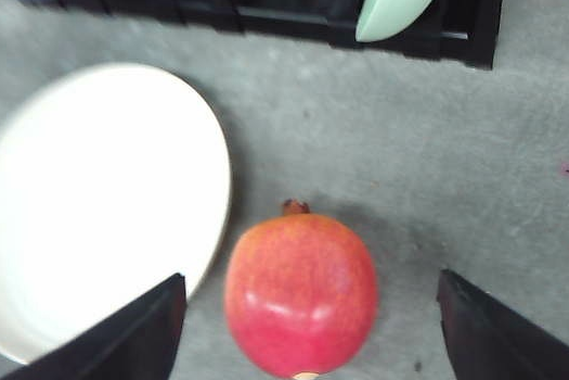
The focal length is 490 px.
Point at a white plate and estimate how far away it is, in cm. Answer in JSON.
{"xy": [98, 192], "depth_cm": 34.8}
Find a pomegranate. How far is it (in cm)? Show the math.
Location: (299, 290)
Edges: (260, 367), (338, 221)
Size in pixels = sqrt((338 - 260)**2 + (367 - 221)**2) = 166 px
True size ~ 7.7 cm
Depth = focal length * true size / size in pixels = 490 * 7.7 / 166 = 22.7 cm
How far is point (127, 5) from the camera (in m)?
0.386
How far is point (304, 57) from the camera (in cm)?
34.3
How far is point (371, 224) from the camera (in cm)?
29.1
